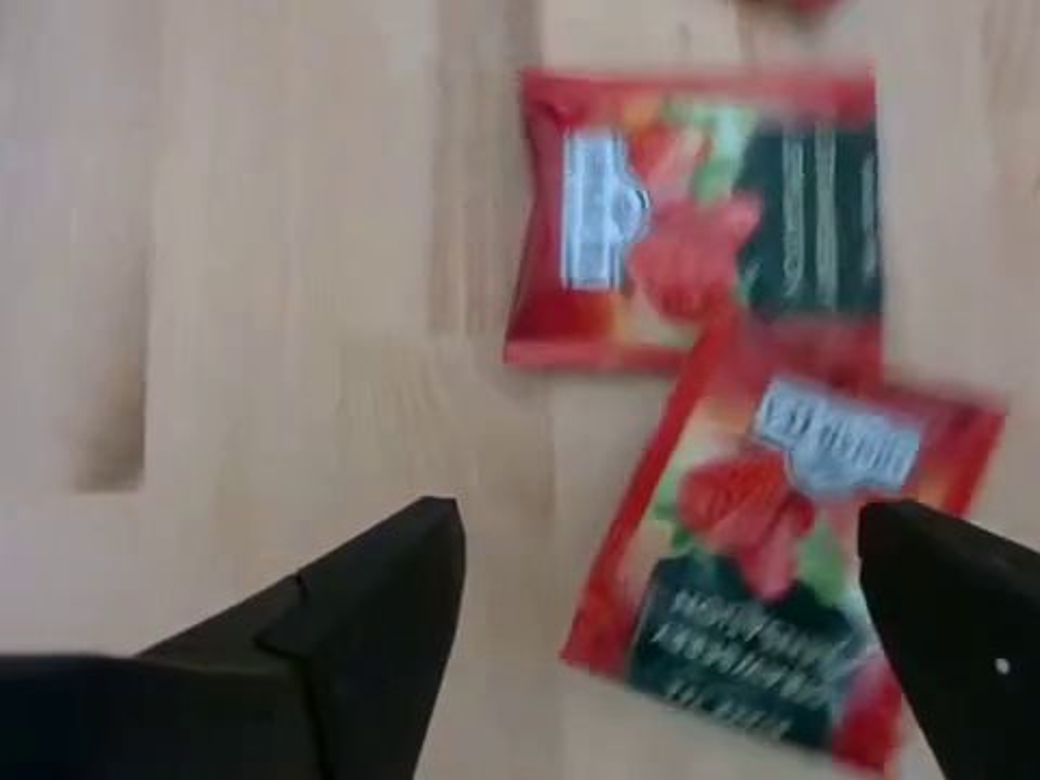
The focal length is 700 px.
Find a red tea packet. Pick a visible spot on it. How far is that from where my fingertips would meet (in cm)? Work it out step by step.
Where the fingertips would meet: at (661, 512), depth ≈ 10.9 cm
Red tea packet: at (722, 616), depth ≈ 13.8 cm
Forward = object depth - fingertip depth = 13.8 - 10.9 = 2.9 cm
Right of the fingertips ≈ 1.5 cm
Down from the fingertips ≈ 2.5 cm
Distance = √(forward² + right² + down²) = √(2.9² + 1.5² + 2.5²) = 4.1 cm
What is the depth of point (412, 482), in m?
0.15
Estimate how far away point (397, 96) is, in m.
0.16
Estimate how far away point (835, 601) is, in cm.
13.5
